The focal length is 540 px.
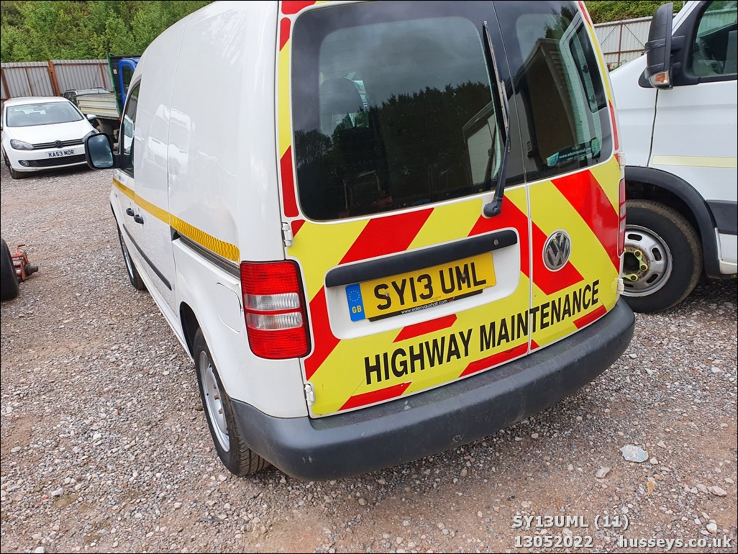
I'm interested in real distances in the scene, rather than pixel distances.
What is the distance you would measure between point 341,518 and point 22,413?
213cm

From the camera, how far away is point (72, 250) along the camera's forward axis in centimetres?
630

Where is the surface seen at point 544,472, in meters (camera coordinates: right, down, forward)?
(0.76, 0.84, 2.34)

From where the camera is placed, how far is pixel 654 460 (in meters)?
2.35

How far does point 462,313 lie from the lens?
1950mm

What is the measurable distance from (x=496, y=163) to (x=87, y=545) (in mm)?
2168

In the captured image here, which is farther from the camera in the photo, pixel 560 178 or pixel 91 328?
pixel 91 328

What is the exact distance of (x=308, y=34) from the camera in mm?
1659

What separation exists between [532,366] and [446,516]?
687mm

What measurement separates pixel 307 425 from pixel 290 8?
52.3 inches

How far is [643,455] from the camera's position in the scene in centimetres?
239

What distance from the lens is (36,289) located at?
5.14 metres

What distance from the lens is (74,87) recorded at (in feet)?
70.0

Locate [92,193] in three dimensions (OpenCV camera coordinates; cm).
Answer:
(-479, -143, 938)

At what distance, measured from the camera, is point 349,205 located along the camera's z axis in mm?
1730

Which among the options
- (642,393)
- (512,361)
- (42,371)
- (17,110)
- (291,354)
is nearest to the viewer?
(291,354)

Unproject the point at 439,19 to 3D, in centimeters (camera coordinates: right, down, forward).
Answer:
(23, -85, 179)

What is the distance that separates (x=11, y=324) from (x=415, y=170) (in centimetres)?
405

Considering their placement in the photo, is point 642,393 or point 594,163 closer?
point 594,163

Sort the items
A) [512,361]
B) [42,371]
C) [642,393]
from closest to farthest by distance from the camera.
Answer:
[512,361], [642,393], [42,371]

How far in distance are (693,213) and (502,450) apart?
1.91 m

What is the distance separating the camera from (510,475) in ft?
7.68

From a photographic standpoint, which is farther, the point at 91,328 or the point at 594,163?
the point at 91,328
